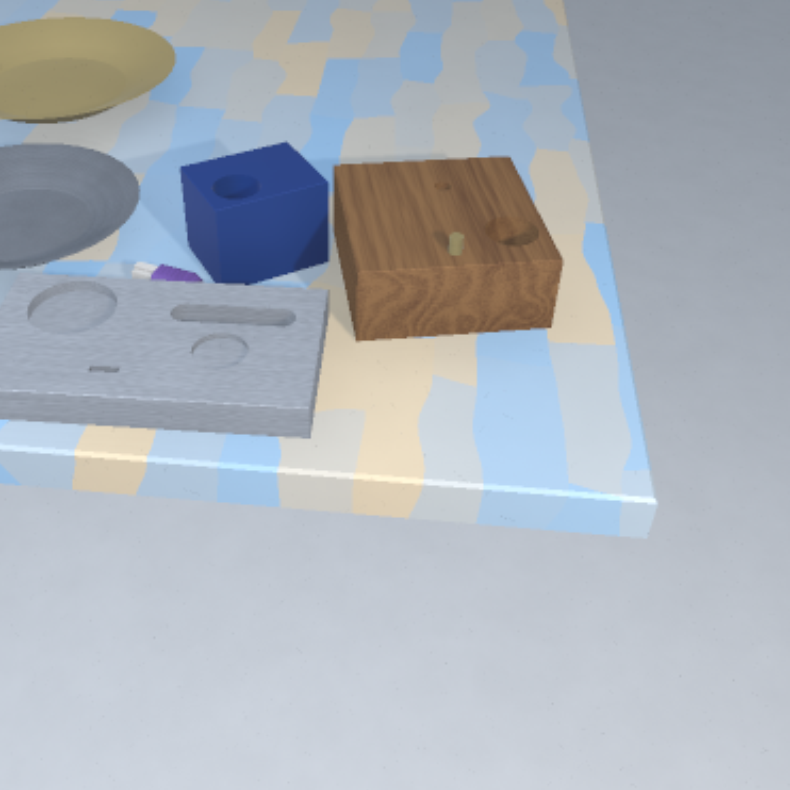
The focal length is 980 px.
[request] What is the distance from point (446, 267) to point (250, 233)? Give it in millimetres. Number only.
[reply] 124
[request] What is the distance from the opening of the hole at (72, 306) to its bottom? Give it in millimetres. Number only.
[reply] 7
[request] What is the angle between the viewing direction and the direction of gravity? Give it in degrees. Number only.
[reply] 48
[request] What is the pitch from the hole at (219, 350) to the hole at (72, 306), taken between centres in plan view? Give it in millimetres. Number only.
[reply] 95
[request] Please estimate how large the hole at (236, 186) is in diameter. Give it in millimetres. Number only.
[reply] 29
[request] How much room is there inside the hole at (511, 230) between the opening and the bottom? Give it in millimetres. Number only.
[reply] 18
